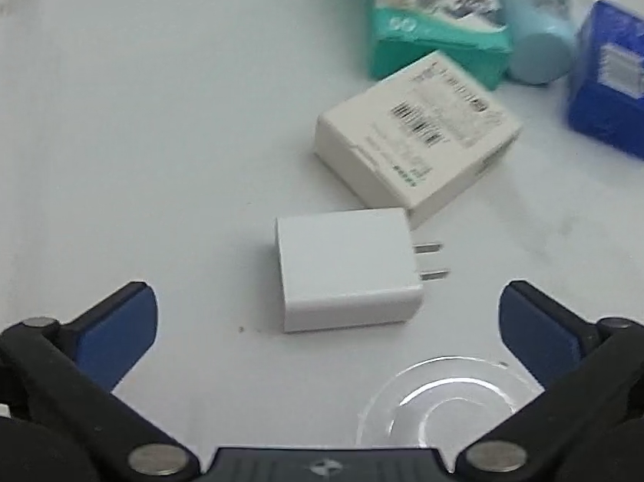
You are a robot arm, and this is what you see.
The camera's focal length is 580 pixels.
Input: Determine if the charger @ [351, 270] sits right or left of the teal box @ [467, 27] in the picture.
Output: left
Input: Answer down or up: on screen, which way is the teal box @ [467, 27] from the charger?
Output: up
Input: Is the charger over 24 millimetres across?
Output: yes
